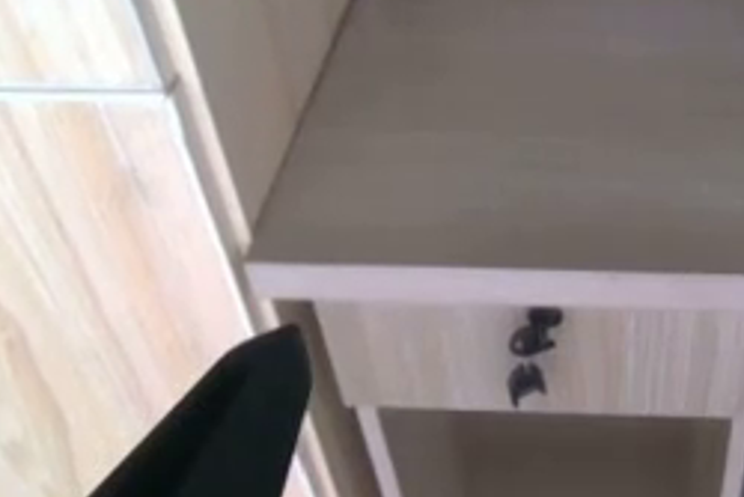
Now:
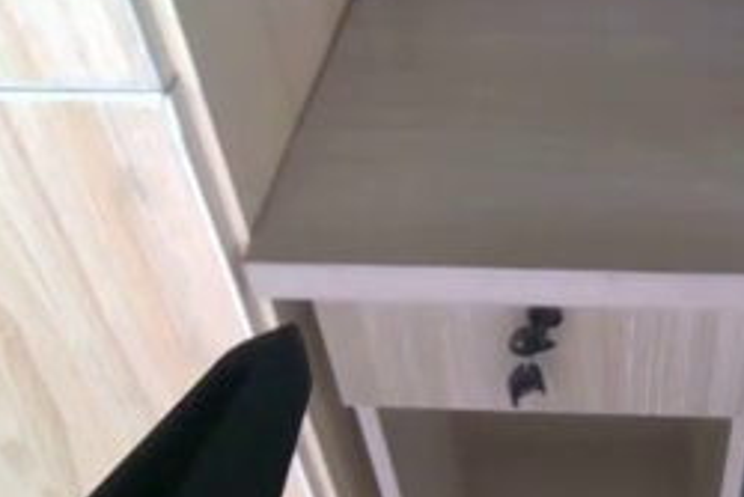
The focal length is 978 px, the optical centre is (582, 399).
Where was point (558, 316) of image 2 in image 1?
[557, 317]
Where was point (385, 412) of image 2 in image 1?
[385, 412]
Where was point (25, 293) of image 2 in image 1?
[26, 293]
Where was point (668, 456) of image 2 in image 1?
[668, 457]
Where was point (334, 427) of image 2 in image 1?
[335, 427]
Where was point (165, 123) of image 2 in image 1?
[166, 124]
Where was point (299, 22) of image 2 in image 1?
[300, 23]
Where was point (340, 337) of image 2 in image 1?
[341, 338]
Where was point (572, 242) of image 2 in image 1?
[573, 242]
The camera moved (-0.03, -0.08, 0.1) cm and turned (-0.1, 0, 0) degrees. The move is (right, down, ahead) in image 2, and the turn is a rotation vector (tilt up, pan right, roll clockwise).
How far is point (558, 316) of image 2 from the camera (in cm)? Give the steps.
In image 1: (557, 317)
Lens distortion: small
Corrected for the turn = (557, 317) rotated by (0.1, 0, 0) degrees = (557, 315)
Disparity in x = 557 - 558 = -1 px, too small to triangulate
Estimated depth ≈ 56.8 cm
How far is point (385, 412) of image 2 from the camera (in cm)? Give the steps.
In image 1: (385, 412)
Lens distortion: small
Corrected for the turn = (385, 412) rotated by (0.1, 0, 0) degrees = (385, 410)
Disparity in y = 410 - 412 = -2 px, too small to triangulate
Estimated depth ≈ 68.7 cm
